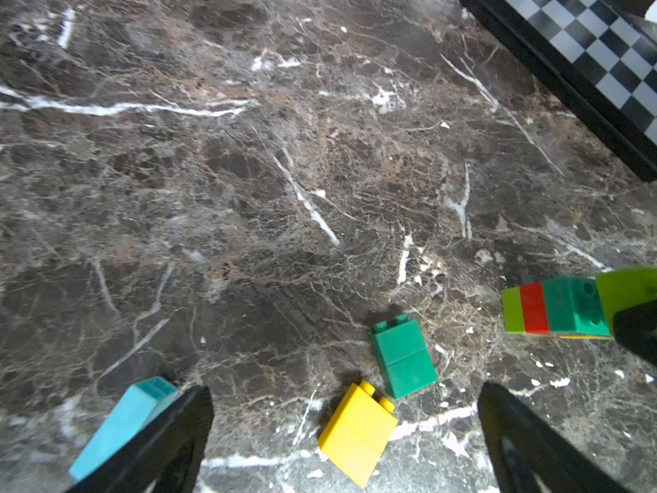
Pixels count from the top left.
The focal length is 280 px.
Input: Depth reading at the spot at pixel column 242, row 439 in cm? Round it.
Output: Measured from the camera, the spot at pixel column 242, row 439 is 17 cm away.
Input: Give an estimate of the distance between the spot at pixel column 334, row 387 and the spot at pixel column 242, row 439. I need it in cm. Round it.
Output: The spot at pixel column 242, row 439 lies at a distance from the spot at pixel column 334, row 387 of about 6 cm.
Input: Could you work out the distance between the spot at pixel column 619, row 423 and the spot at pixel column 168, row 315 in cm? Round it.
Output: The real-world distance between the spot at pixel column 619, row 423 and the spot at pixel column 168, row 315 is approximately 34 cm.
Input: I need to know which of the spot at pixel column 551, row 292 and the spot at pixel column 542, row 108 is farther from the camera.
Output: Of the spot at pixel column 551, row 292 and the spot at pixel column 542, row 108, the one with the larger depth is the spot at pixel column 542, row 108.
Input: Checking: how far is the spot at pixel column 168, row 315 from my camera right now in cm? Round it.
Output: The spot at pixel column 168, row 315 appears at a camera distance of 18 cm.
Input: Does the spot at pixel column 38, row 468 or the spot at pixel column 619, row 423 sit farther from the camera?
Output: Between the spot at pixel column 38, row 468 and the spot at pixel column 619, row 423, the greater distance from the camera belongs to the spot at pixel column 619, row 423.
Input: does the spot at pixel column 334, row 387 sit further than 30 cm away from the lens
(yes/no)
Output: no
